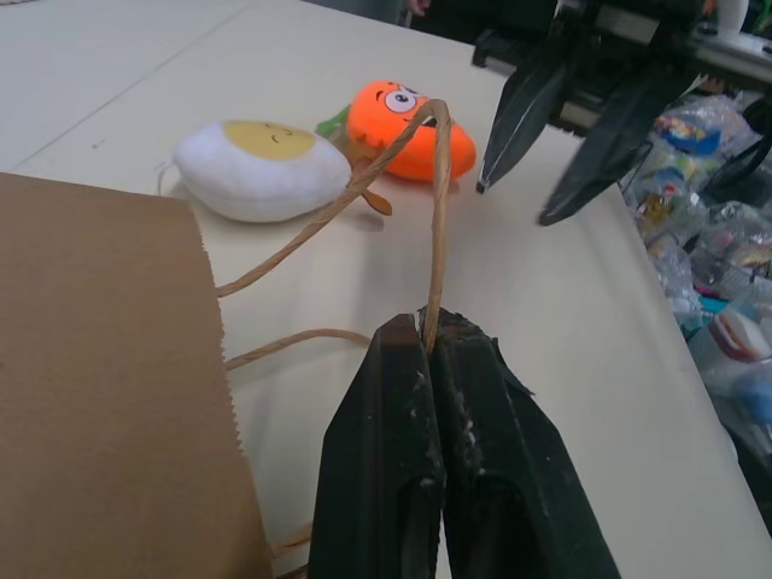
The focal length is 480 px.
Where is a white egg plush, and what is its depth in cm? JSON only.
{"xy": [258, 171], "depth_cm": 23.6}
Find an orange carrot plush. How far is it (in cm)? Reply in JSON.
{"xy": [384, 105], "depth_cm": 30.5}
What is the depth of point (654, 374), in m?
0.25
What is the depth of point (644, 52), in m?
0.16
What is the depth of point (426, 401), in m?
0.07
